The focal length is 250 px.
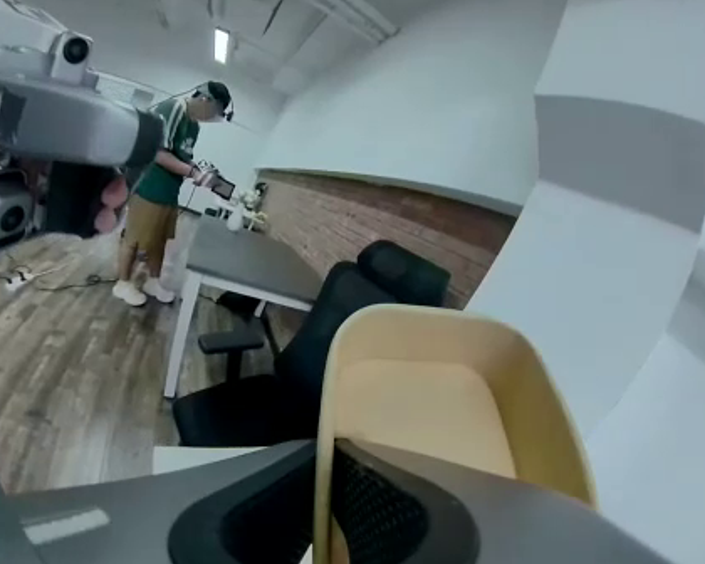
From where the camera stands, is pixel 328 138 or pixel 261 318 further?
pixel 261 318

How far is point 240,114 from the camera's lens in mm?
4010

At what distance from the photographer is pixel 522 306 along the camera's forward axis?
1.718 ft

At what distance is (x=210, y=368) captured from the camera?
1.38 metres

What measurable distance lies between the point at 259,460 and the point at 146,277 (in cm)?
244.7

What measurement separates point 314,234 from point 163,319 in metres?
1.29

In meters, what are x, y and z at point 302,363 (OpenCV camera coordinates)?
(-0.183, 0.301, 0.892)

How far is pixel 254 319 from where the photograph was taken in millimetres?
2225

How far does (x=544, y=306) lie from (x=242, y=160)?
5.13 meters

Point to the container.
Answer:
[435,396]

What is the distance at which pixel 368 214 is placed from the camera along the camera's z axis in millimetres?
1462

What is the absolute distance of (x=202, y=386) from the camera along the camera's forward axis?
121.0 cm

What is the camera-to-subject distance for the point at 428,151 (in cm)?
100.9

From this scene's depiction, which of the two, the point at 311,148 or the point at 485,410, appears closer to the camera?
the point at 485,410

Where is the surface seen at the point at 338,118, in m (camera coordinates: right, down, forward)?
(-0.098, -1.345, 1.938)

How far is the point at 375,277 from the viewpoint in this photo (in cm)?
93.7

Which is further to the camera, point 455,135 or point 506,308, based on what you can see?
point 455,135

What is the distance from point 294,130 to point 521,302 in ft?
11.03
